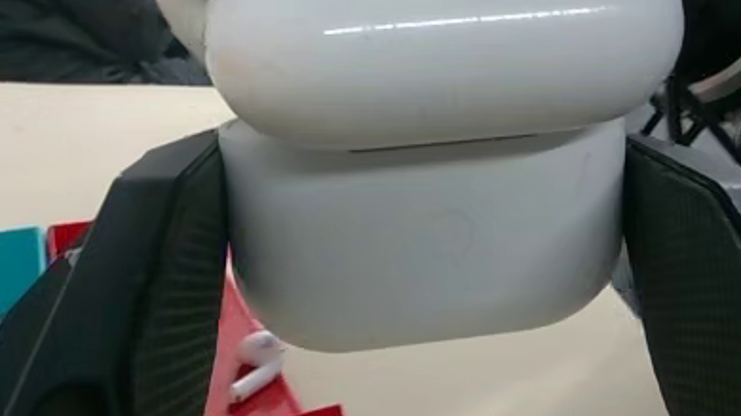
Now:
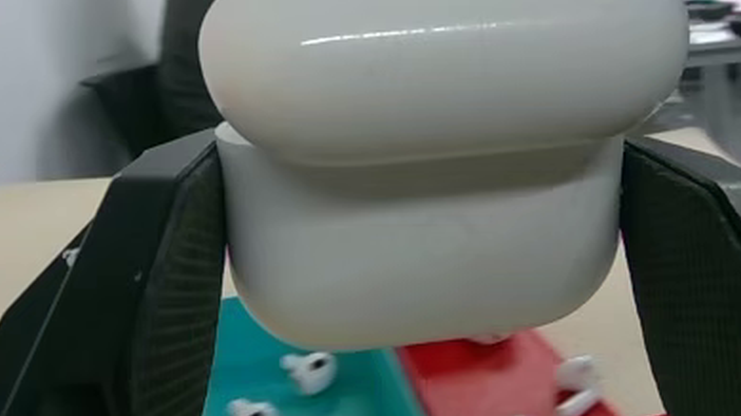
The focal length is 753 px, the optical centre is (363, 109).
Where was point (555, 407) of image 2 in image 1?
[232, 383]
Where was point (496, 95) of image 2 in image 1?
moved
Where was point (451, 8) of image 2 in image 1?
moved
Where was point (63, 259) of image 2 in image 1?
on the gripper
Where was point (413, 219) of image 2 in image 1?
moved
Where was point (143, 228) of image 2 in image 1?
on the gripper
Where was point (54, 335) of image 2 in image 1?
on the gripper
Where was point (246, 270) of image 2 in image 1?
on the gripper
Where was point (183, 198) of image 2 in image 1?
on the gripper
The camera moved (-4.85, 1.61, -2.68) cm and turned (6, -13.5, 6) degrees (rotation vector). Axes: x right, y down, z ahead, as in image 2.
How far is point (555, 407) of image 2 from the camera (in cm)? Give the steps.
Same point in image 1: (232, 383)
Lens distortion: small
Corrected for the turn = (232, 383) rotated by (-6, 13.5, -6) degrees = (443, 477)
Disparity in x = 443 - 555 = -112 px
Pixels from centre = 443 - 363 = 80 px
Depth = (focal length * move right - pixels from centre * move ahead) / disparity = (753 * (-4.85) - 80 * (-2.68)) / (-112) = (-3652.05 - (-214.4)) / (-112) = -3437.65 / (-112) = 30.7 cm
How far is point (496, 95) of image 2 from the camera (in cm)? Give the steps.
Same point in image 1: it moved, so can't triangulate
Depth: about 8.0 cm
